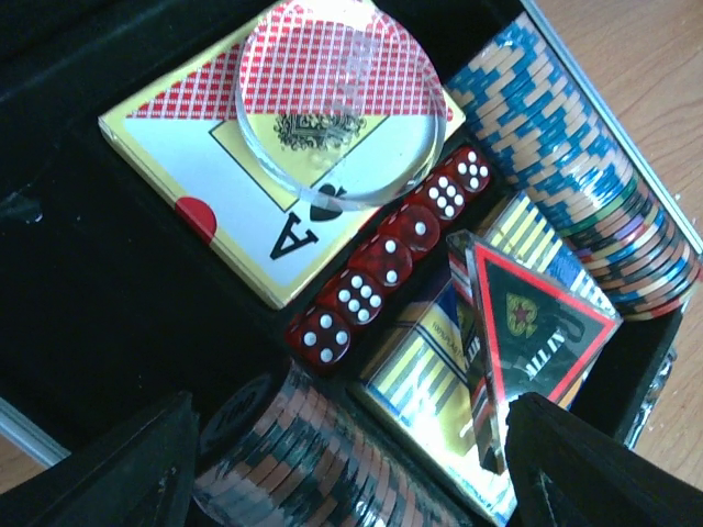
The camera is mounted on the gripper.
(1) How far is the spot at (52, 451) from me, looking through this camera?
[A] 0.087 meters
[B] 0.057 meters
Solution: [A] 0.087 meters
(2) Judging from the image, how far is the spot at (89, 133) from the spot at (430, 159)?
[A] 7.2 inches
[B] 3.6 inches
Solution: [B] 3.6 inches
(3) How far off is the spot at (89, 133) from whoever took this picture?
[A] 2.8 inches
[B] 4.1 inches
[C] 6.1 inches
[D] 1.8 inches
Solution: [B] 4.1 inches
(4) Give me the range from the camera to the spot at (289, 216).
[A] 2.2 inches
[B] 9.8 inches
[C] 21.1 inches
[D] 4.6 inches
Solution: [D] 4.6 inches
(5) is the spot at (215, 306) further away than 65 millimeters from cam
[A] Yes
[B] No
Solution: [A] Yes
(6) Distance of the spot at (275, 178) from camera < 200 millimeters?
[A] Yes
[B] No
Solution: [A] Yes
